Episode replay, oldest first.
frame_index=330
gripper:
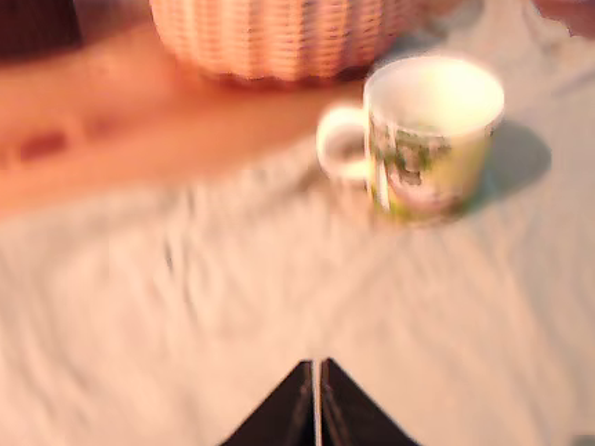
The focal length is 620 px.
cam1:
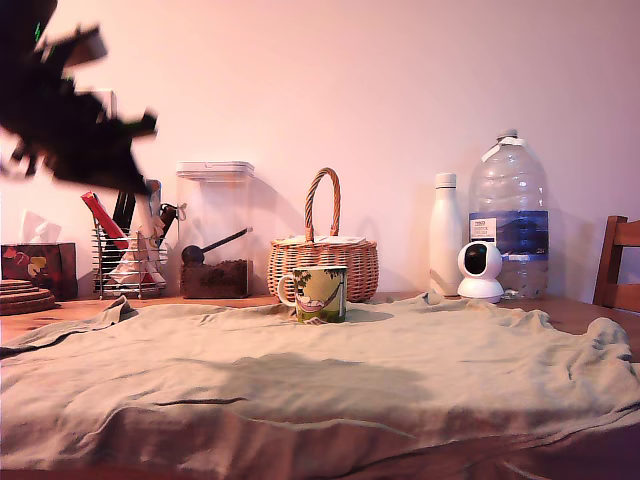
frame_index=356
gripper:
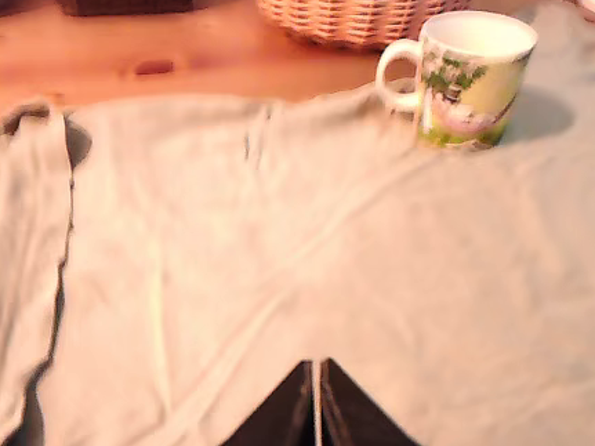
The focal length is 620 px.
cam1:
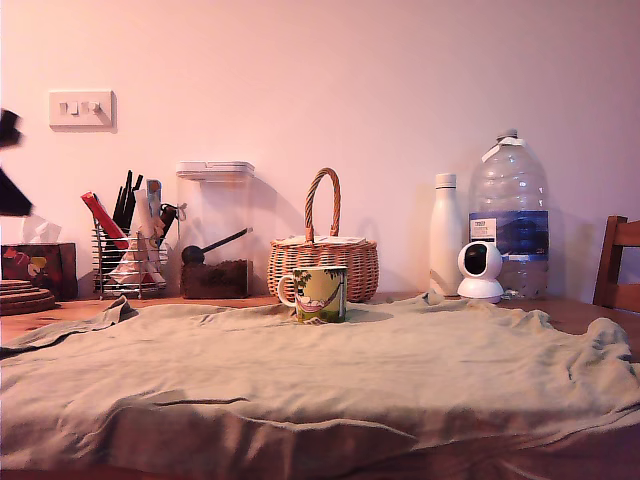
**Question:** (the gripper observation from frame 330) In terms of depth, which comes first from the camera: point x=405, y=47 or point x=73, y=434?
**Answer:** point x=73, y=434

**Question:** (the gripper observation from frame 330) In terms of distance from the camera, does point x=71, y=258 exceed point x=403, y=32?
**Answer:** no

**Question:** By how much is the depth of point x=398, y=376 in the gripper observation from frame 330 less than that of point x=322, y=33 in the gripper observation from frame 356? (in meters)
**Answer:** 0.279

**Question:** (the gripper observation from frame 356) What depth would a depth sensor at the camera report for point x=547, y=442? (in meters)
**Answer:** 0.292

